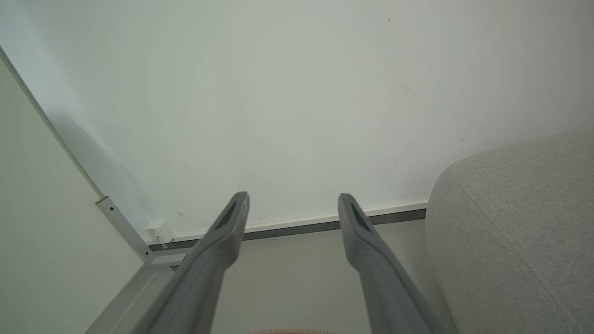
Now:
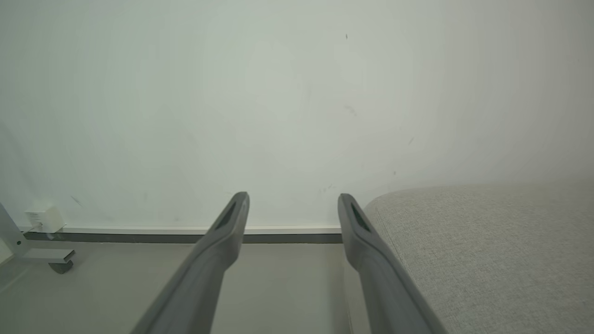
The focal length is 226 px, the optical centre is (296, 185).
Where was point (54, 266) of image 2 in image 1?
[174, 268]
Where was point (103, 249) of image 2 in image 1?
hidden
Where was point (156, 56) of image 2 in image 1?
[226, 84]
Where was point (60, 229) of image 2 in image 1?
[172, 239]
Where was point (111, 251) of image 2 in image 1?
hidden
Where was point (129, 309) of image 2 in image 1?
[239, 294]
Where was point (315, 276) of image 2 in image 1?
[394, 253]
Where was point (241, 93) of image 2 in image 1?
[299, 98]
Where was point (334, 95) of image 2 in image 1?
[386, 78]
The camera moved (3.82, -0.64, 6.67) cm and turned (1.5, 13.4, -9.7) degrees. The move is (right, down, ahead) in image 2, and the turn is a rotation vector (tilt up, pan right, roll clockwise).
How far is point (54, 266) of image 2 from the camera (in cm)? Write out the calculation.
In image 1: (174, 268)
Lens distortion: too large to triangulate
Depth ≈ 66.9 cm
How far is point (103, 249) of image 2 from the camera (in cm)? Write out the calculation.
In image 1: hidden, so can't triangulate
Depth ≈ 77.4 cm
